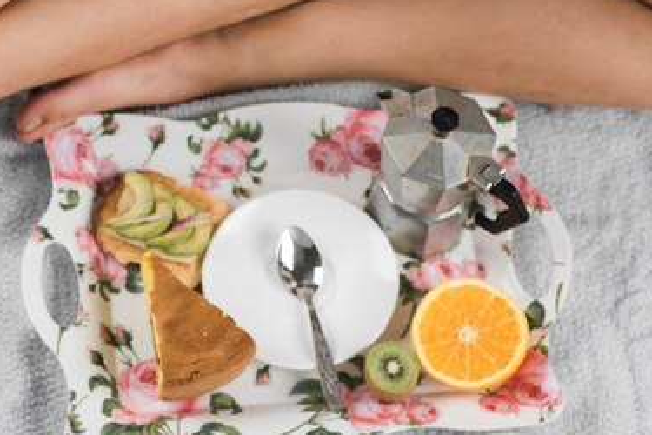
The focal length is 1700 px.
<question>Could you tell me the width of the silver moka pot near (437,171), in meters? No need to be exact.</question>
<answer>That'd be about 0.09 m.</answer>
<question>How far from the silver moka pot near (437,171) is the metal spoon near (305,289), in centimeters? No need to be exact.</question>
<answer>Roughly 14 cm.</answer>
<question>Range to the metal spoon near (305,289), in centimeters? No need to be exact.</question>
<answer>Its depth is about 123 cm.</answer>
